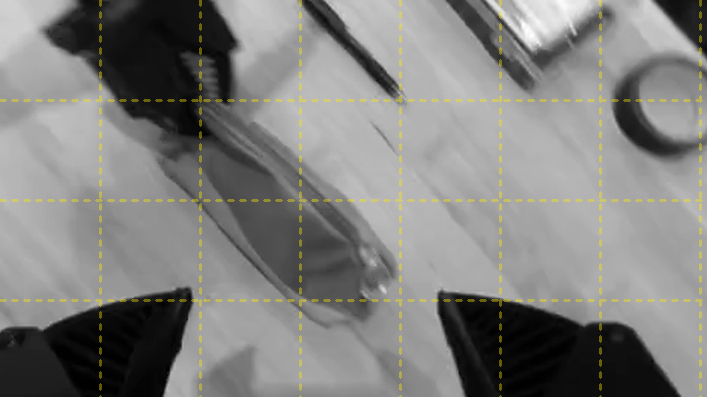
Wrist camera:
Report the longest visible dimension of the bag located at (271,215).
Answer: Best guess, 17.9 centimetres.
